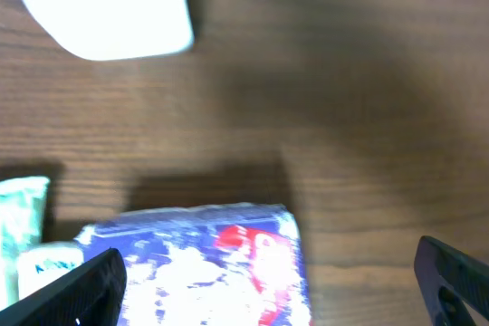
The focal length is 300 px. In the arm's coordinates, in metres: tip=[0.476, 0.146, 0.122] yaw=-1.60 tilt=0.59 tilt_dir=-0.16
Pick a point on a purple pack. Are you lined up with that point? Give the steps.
Purple pack: at (212, 256)
Spot straight below the gripper: (252, 244)
Gap right in the picture ~ -0.022 m
Gap up in the picture ~ -0.006 m
Picture right, in the arm's axes = (cos(yaw), sin(yaw)) = (cos(-1.60), sin(-1.60)) = (-0.029, -1.000)
Picture up, in the arm's axes = (-sin(yaw), cos(yaw)) = (1.000, -0.029)
Move = gap right * picture right + gap up * picture up = -0.022 * (-0.029, -1.000) + (-0.006) * (1.000, -0.029) = (-0.005, 0.022) m
Goal = tip + move = (0.476, 0.146) + (-0.005, 0.022) = (0.471, 0.168) m
Length of the move = sqrt((-0.005)**2 + 0.022**2) = 0.023 m
Lined up (within 0.02 m)? 0.023 >= 0.02, so no
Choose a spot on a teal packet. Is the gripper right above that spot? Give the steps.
Teal packet: at (10, 200)
Spot straight below the gripper: (252, 244)
Gap right in the picture ~ -0.151 m
Gap up in the picture ~ 0.024 m
Picture right, in the arm's axes = (cos(yaw), sin(yaw)) = (cos(-1.60), sin(-1.60)) = (-0.029, -1.000)
Picture up, in the arm's axes = (-sin(yaw), cos(yaw)) = (1.000, -0.029)
Move = gap right * picture right + gap up * picture up = -0.151 * (-0.029, -1.000) + 0.024 * (1.000, -0.029) = (0.028, 0.150) m
Goal = tip + move = (0.476, 0.146) + (0.028, 0.150) = (0.504, 0.296) m
Length of the move = sqrt(0.028**2 + 0.150**2) = 0.153 m
Lined up (within 0.02 m)? 0.153 >= 0.02, so no
